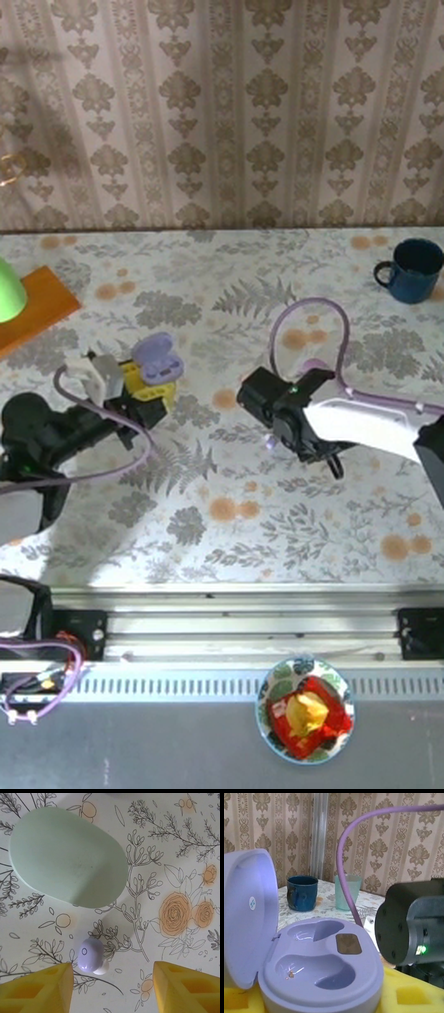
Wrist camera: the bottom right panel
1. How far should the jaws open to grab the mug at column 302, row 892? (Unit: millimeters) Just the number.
82
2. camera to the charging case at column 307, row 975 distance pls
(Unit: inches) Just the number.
2.8
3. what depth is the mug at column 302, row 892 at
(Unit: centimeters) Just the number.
58.6
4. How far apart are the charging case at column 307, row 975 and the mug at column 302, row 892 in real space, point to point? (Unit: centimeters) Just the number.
51.9
